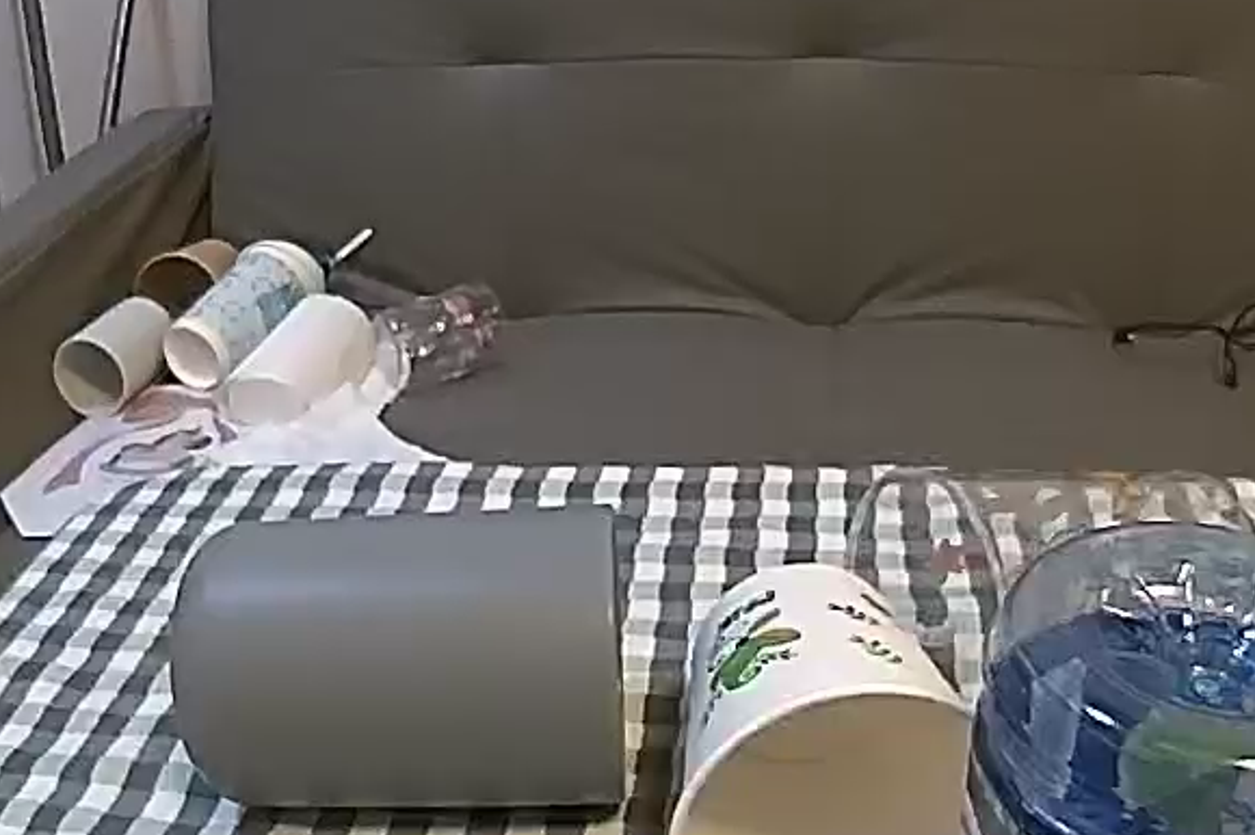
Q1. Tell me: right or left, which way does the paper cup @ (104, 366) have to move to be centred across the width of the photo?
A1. right

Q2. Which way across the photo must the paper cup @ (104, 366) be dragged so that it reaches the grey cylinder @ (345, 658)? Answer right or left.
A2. right

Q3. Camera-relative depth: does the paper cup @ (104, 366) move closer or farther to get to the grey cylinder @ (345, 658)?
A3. closer

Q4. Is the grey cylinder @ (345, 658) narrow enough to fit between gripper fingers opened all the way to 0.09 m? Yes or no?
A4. yes

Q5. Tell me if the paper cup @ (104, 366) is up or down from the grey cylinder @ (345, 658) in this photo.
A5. up

